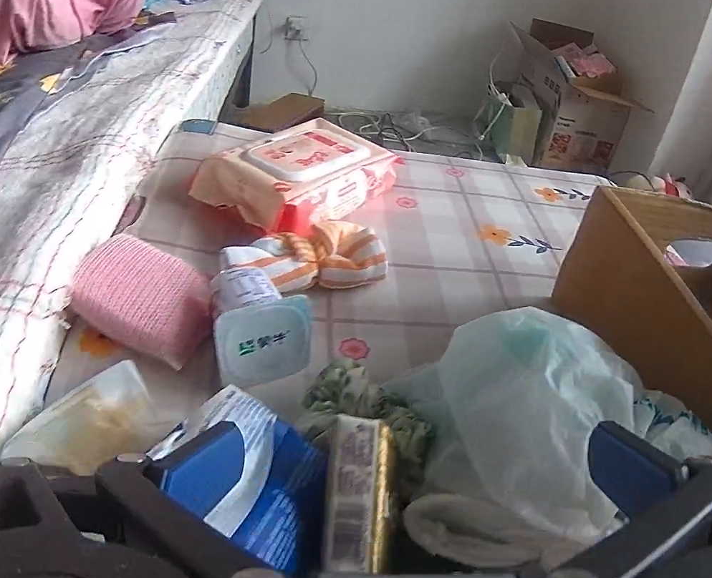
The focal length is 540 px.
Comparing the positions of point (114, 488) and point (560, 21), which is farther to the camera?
point (560, 21)

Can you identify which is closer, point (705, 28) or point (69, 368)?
point (69, 368)

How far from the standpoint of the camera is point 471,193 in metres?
0.592

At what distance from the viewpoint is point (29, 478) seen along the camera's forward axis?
0.079 metres

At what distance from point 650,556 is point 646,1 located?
6.666 feet

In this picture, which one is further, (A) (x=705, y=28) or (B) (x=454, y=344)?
(A) (x=705, y=28)

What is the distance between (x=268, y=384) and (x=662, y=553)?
31.4 centimetres

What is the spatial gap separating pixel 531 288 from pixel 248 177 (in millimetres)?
270

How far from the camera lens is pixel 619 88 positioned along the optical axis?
5.236 ft

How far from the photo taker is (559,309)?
44.0cm

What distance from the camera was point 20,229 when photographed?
336 mm

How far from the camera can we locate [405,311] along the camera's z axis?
42.2 centimetres

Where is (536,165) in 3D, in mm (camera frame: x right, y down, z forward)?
(636, -445, 1787)

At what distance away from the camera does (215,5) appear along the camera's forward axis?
3.491ft

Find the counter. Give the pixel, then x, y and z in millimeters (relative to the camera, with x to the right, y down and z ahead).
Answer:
[483, 201], at (142, -99, 579)

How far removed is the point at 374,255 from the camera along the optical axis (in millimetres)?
413

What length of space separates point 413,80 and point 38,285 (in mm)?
1865

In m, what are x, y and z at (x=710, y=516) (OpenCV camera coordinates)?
(0.056, 0.037, 0.066)

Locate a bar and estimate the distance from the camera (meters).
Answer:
[358, 494], 0.213 meters
